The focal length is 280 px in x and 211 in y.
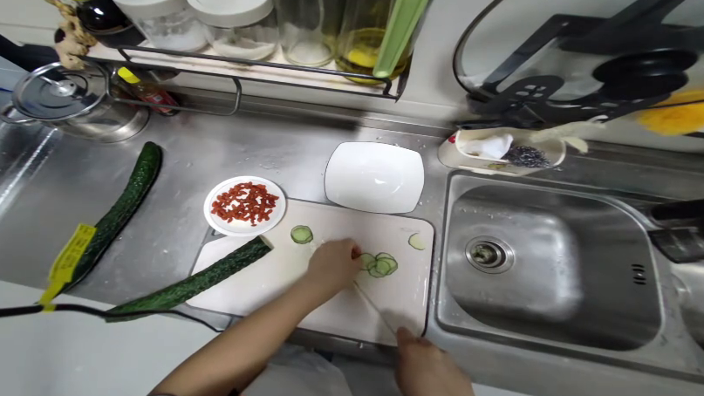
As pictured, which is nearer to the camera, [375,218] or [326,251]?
[326,251]

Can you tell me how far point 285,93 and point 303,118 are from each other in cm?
7.6

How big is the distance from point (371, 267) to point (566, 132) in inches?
15.86

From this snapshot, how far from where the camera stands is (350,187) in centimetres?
53.2

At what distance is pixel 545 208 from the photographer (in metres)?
0.773

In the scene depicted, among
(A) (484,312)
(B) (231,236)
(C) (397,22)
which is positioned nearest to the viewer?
(C) (397,22)

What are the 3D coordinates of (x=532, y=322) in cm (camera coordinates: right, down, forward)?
(37.6, 34.7, 71.4)

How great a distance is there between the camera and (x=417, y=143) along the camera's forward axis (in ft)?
1.929

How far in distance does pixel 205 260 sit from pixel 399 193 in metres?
0.380

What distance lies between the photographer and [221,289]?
1.522ft

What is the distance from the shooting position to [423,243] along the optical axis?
52.8 cm

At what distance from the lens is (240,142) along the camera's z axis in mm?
549

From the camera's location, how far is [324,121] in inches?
22.37

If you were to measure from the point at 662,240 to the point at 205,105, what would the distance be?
81.9 cm

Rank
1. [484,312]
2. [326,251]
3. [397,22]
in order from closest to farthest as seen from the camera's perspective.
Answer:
[397,22]
[326,251]
[484,312]

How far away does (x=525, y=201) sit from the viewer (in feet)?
2.566

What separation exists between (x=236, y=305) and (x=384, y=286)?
0.809ft

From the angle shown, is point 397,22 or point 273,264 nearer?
point 397,22

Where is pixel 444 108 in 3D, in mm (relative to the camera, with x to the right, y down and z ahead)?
(163, -212, 506)

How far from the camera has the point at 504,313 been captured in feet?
2.355

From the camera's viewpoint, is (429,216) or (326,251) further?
(429,216)

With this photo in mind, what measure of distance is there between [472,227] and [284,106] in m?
0.604

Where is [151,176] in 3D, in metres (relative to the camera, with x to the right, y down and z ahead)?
(-0.390, -0.054, 0.482)
